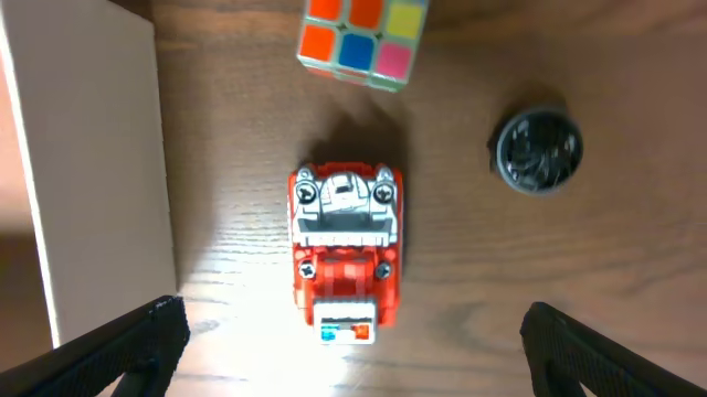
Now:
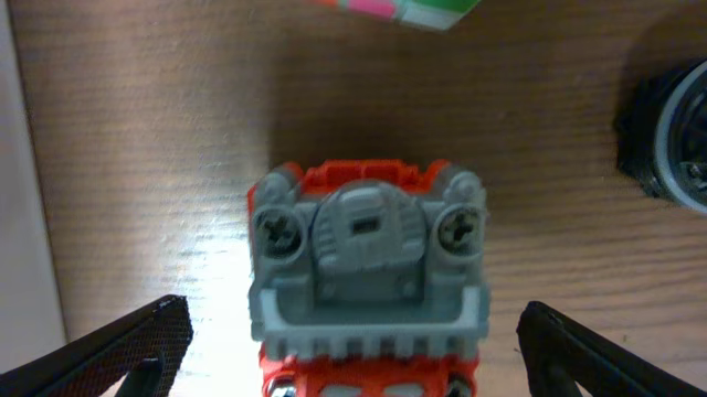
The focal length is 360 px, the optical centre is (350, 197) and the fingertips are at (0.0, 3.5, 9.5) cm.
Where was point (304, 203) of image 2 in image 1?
[317, 181]
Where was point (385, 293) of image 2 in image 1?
[351, 220]
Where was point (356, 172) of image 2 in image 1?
[341, 168]
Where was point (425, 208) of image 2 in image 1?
[369, 183]
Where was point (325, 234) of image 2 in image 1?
[325, 193]
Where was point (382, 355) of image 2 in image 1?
[349, 246]
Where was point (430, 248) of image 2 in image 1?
[371, 200]
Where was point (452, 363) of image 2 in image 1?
[381, 252]
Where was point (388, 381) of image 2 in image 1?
[351, 257]
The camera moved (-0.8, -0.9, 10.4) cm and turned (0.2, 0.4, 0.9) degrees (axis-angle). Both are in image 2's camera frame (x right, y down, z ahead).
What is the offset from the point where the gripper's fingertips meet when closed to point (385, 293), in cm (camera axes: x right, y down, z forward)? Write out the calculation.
Match in image 1: (351, 220)
Lens distortion: small
Corrected for the turn = (351, 220) rotated by (-0.2, -0.4, -0.9) degrees = (349, 221)
Shift in y = 221 - 293 = -72 px
Pixels from centre = 221 - 197 = 24 px
Depth = (focal length * move down - pixels from centre * move ahead) / shift = (360 * (-0.9) - 24 * 10.4) / (-72) = (-324 - 249.6) / (-72) = -573.6 / (-72) = 8.0 cm
Right of the camera = (x - centre x) * depth / focal length = (385 - 350) * 8.0 / 360 = 0.8 cm
Down from the camera = (y - centre y) * depth / focal length = (293 - 197) * 8.0 / 360 = 2.1 cm
From the fingertips = (right, down, depth) - fingertips = (0.8, 2.1, 8.0) - (0.0, 3.5, 9.5) = (0.8, -1.4, -1.5) cm
Between the fingers? no
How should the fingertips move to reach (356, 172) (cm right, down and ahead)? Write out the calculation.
Match in image 1: (341, 168)
Lens distortion: small, but there's too little parallax to triangulate reliably
Estimated depth: about 10.0 cm
Right of the camera = (x - centre x) * depth / focal length = (356 - 350) * 10.0 / 360 = 0.2 cm
Down from the camera = (y - centre y) * depth / focal length = (172 - 197) * 10.0 / 360 = -0.7 cm
From the fingertips = (right, down, depth) - fingertips = (0.2, -0.7, 10.0) - (0.0, 3.5, 9.5) = (0.2, -4.2, 0.5) cm
Between the fingers? no
